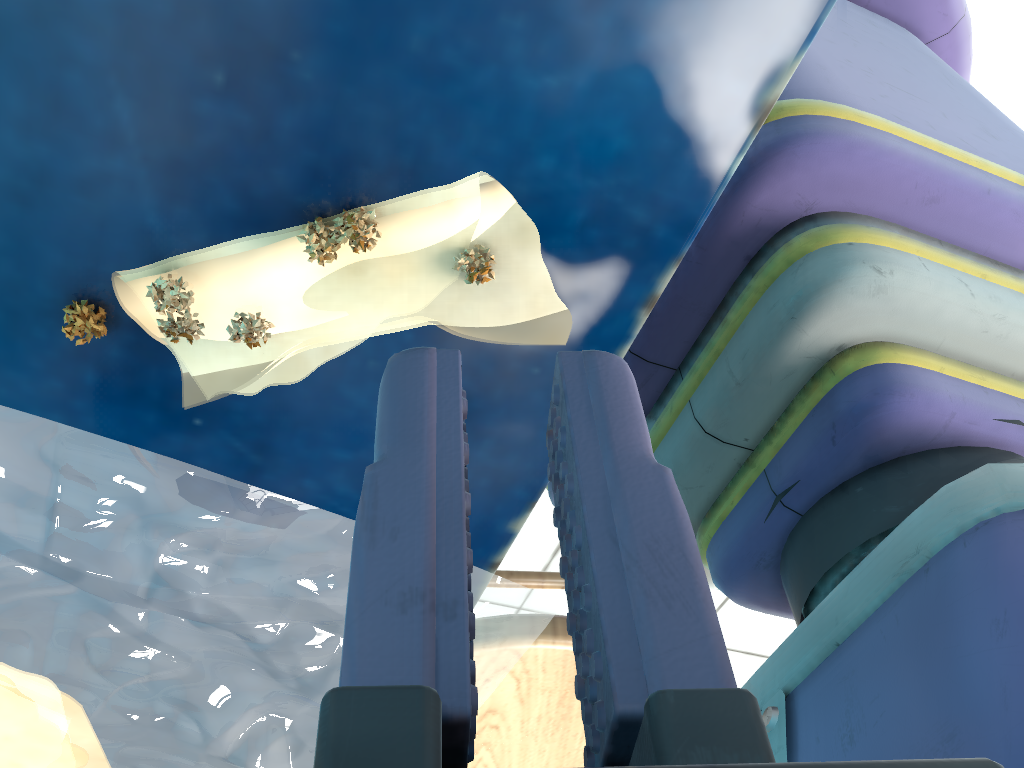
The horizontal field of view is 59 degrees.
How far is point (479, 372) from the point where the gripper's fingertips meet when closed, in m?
0.03

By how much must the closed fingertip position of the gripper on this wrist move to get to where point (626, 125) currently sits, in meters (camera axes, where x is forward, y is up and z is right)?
(0.002, 0.039, 0.018)

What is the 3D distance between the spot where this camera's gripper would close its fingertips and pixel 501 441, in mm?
42

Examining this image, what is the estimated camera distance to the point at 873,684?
0.927 ft

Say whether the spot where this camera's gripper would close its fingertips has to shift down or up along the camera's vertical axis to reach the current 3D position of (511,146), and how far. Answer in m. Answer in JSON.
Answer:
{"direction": "up", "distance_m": 0.036}

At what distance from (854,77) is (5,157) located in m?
0.41

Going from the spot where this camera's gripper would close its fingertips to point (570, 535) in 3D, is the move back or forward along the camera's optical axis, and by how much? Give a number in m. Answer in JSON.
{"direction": "back", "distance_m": 0.020}

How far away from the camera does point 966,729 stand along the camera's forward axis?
23.5 cm

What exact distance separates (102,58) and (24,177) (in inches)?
0.92

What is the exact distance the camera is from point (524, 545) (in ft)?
4.27

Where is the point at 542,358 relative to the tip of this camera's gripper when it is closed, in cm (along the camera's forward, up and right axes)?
(2.9, 0.6, 0.6)

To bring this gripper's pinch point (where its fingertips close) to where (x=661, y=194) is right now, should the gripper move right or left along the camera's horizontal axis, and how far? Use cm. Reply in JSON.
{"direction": "right", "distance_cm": 2.4}

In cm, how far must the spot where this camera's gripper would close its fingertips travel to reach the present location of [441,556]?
3.9

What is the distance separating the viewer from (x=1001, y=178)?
0.40 metres

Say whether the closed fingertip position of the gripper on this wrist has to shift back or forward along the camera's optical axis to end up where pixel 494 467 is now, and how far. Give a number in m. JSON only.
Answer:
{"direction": "forward", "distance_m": 0.045}

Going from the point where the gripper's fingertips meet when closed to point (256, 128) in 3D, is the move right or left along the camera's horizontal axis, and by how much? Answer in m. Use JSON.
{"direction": "left", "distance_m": 0.035}

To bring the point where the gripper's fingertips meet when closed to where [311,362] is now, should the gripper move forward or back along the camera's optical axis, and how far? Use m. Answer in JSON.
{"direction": "forward", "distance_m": 0.026}

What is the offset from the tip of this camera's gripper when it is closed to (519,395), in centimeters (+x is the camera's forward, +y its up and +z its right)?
(3.4, -0.1, 0.2)

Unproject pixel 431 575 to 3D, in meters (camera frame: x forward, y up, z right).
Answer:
(0.093, -0.020, -0.008)

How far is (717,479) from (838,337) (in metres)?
0.09
